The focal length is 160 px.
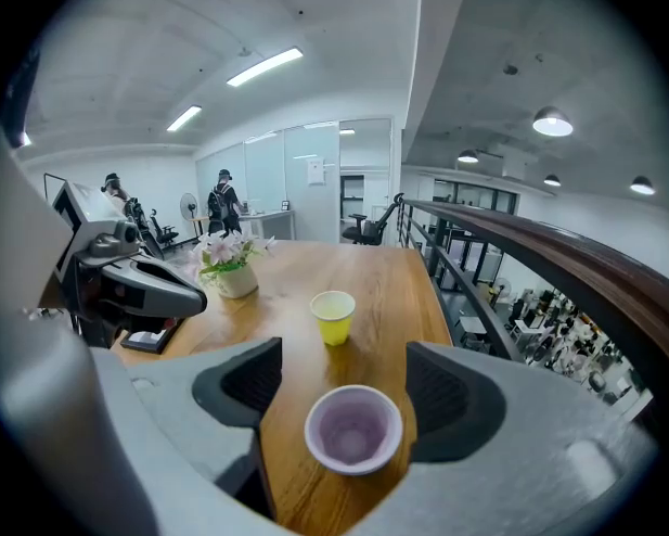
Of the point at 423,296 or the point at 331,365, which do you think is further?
the point at 423,296

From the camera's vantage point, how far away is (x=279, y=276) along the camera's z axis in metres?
0.525

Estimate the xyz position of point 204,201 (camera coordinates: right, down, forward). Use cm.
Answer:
(-378.8, -188.6, 384.5)

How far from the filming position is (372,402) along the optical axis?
0.131 metres

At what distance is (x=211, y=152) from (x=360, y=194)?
4305mm

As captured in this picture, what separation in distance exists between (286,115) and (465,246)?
643.0 cm

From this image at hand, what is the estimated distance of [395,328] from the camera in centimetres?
30.8

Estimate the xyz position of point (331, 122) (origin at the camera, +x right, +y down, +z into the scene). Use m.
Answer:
(-0.082, -2.624, 2.344)

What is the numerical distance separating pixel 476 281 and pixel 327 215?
5762mm

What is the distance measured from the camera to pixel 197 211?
13.041ft

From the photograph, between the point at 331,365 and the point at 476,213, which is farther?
the point at 476,213

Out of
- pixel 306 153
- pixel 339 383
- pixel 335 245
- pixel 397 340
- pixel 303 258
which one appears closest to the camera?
pixel 339 383

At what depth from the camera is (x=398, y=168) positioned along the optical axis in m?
2.316

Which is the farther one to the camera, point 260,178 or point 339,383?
point 260,178

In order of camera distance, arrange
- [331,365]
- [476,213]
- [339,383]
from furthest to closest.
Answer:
[476,213] > [331,365] > [339,383]

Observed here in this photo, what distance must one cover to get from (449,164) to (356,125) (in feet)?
10.920

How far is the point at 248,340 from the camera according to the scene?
28.9 centimetres

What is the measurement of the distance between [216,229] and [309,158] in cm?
209.3

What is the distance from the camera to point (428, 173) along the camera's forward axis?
4.212 m

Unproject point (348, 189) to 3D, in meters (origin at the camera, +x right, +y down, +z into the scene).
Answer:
(0.401, -2.289, 4.455)

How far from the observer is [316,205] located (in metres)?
3.067

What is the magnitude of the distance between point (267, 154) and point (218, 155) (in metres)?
1.660

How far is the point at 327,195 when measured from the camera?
9.602ft
